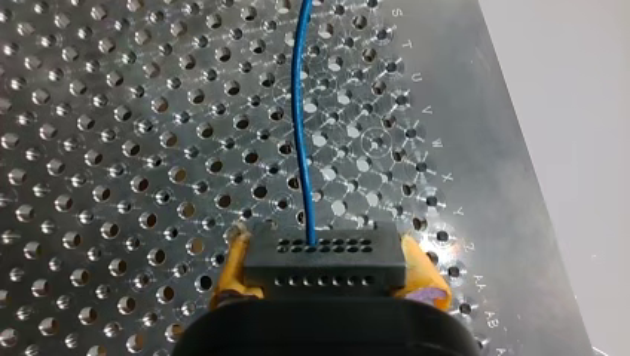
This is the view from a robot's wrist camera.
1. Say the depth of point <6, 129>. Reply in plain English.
That's 240 mm.
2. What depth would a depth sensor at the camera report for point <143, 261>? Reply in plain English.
The camera is 235 mm from point <143, 261>.
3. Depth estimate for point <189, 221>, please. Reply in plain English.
That's 239 mm.
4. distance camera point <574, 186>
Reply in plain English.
Its depth is about 257 mm.
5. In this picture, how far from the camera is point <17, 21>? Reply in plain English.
247 mm, roughly.
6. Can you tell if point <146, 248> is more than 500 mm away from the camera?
no
